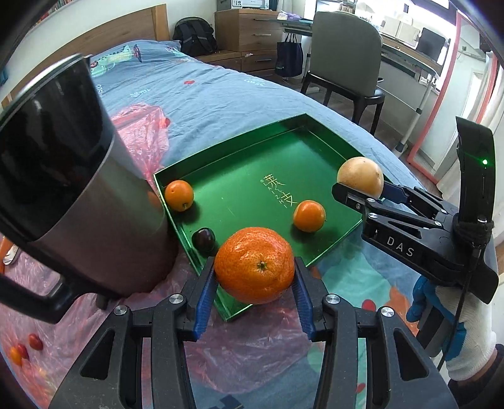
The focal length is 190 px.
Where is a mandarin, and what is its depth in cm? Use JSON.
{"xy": [254, 264], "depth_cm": 9.0}
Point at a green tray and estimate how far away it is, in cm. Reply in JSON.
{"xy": [252, 150], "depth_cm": 31.3}
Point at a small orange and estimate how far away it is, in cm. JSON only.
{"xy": [179, 195], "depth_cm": 22.8}
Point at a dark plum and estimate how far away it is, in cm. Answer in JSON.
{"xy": [204, 239], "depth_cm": 20.7}
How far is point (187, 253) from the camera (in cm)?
18.9
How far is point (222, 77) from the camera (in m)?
0.565
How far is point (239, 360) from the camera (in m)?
0.150
